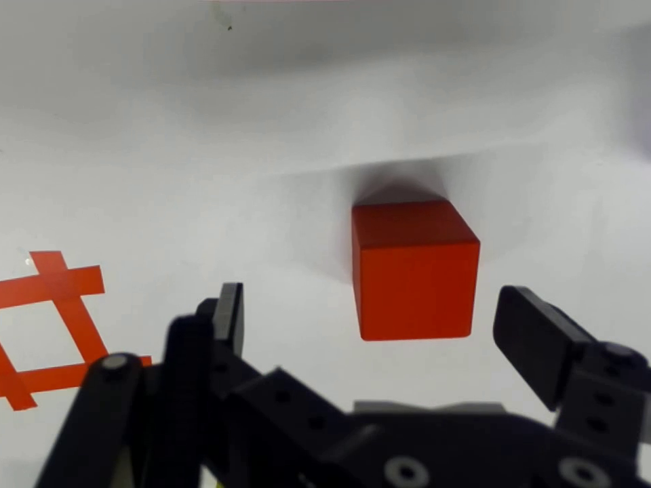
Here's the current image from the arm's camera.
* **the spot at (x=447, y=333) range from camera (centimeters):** 21.9
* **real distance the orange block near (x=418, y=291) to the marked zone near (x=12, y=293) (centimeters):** 23.2
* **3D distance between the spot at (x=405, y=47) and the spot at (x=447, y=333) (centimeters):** 13.0
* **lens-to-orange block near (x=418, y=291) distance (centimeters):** 20.8
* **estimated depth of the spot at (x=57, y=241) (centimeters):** 24.5
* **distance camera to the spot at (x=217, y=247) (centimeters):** 25.1
